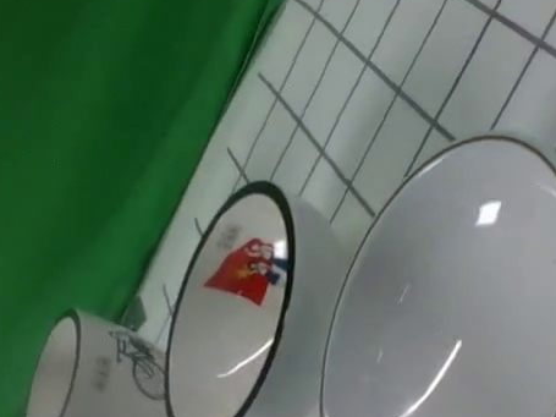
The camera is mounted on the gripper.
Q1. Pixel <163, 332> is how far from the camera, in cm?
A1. 65.9 cm.

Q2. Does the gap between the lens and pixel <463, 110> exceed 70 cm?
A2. No.

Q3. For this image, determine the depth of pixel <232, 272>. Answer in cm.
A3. 50.5 cm.

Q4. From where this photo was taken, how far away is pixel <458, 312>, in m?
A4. 0.392 m.

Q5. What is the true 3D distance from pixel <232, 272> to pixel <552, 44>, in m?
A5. 0.179 m.

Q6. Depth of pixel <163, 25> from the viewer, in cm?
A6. 64.7 cm.

